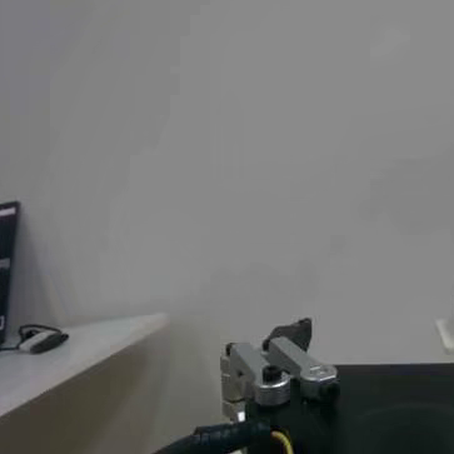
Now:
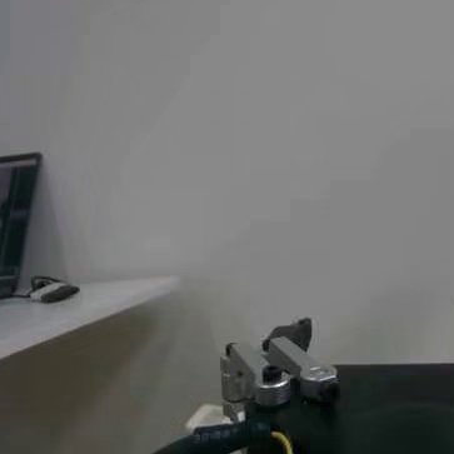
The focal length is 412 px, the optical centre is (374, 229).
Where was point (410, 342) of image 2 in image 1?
[401, 356]
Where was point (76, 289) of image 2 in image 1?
[66, 336]
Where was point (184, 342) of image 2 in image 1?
[178, 375]
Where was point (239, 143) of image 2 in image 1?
[217, 176]
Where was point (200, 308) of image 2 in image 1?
[192, 341]
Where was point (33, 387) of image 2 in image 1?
[27, 435]
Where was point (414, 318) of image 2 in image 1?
[403, 332]
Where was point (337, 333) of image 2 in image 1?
[328, 353]
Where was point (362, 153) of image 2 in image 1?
[338, 177]
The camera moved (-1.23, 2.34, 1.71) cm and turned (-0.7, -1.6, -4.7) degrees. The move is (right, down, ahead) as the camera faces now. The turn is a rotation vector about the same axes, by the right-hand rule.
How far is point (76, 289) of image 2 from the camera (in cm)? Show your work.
Same point in image 1: (66, 336)
Lens distortion: small
With the camera's turn undone = (66, 336) rotated by (0.7, 1.6, 4.7) degrees = (77, 304)
Disparity in y = 304 − 289 = 15 px
Pixels from centre = 304 − 229 = 75 px
Depth = (focal length × move down − pixels from centre × move ahead) / disparity = (412 × 2.34 − 75 × 1.71) / 15 = (964.08 − 128.25) / 15 = 835.83 / 15 = 55.7 cm
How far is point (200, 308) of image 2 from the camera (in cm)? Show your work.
Same point in image 1: (192, 341)
Lens distortion: small
With the camera's turn undone = (192, 341) rotated by (0.7, 1.6, 4.7) degrees = (198, 320)
Disparity in y = 320 − 308 = 12 px
Pixels from centre = 320 − 229 = 91 px
Depth = (focal length × move down − pixels from centre × move ahead) / disparity = (412 × 2.34 − 91 × 1.71) / 12 = (964.08 − 155.61) / 12 = 808.47 / 12 = 67.4 cm
